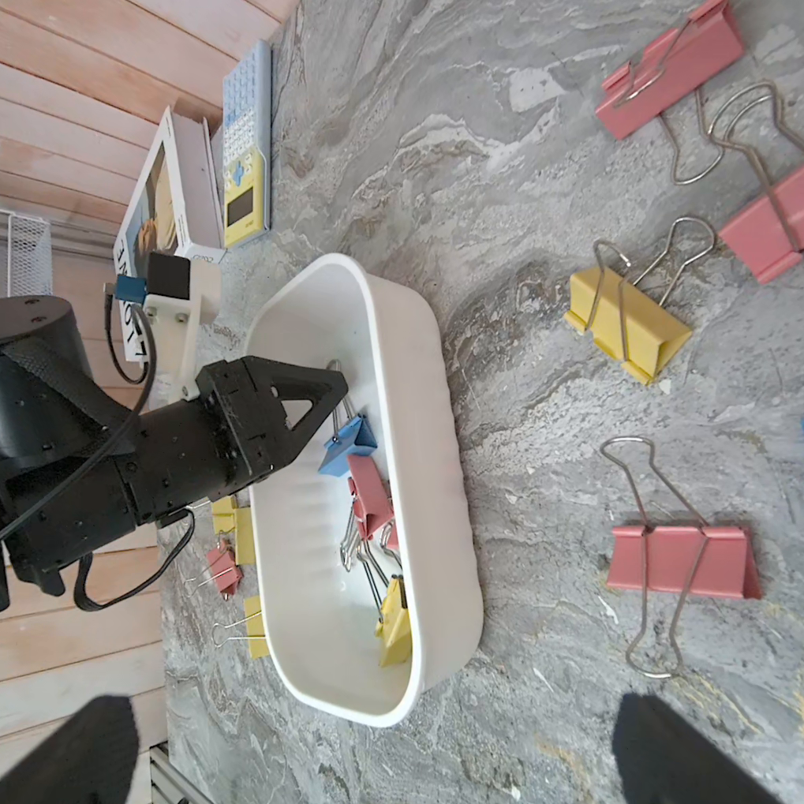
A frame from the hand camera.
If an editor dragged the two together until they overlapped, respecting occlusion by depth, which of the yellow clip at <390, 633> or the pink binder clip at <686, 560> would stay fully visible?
The pink binder clip
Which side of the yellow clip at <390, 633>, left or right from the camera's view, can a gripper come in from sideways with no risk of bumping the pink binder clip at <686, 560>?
Left
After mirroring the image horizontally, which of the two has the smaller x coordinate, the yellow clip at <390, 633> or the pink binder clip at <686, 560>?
The pink binder clip
